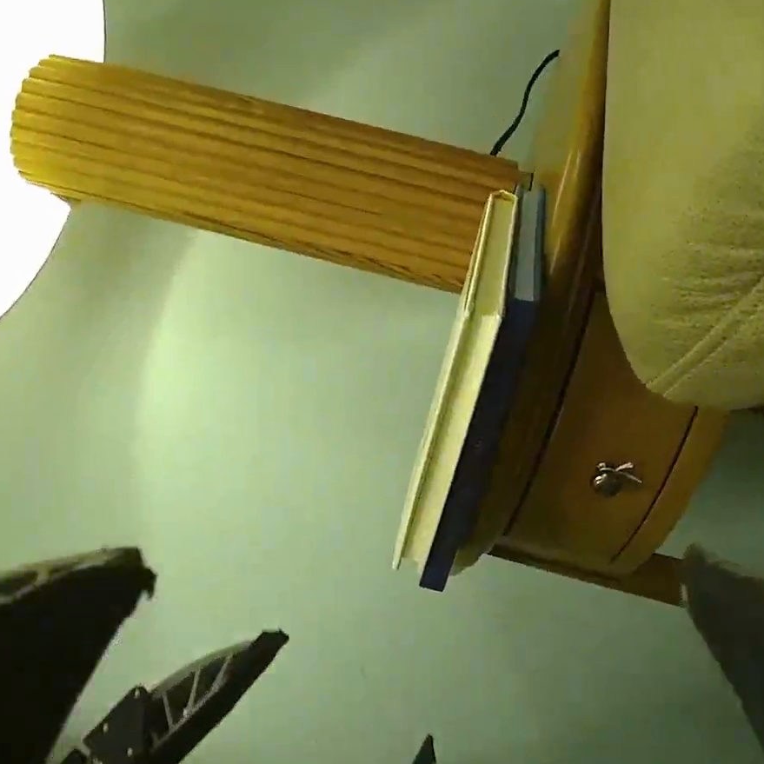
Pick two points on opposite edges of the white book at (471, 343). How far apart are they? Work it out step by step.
True size ~ 22.4 cm
Opposite edges: (409, 562), (514, 193)
Size in the image = sqrt((514 - 409)**2 + (562 - 193)**2) = 384 px
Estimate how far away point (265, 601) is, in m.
0.937
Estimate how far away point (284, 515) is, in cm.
97.1
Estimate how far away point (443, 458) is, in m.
0.450
